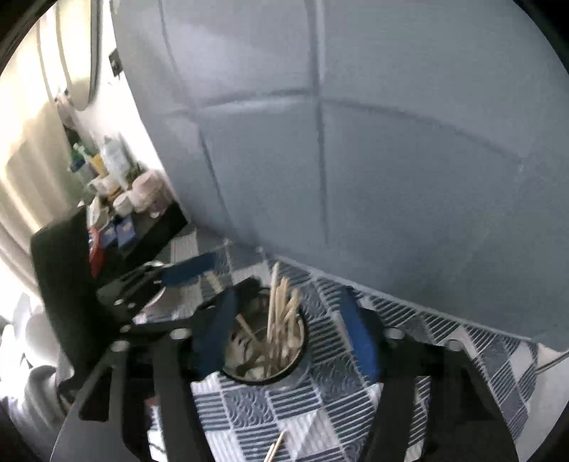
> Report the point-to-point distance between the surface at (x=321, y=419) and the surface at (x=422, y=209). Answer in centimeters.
Looks like 33 cm.
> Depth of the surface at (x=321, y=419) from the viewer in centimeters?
Depth: 25 cm.
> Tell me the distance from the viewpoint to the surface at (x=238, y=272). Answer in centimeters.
Roughly 44 cm from the viewpoint.
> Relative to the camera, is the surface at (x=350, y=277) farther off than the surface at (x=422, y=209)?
Yes
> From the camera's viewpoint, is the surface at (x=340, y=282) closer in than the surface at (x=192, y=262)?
No
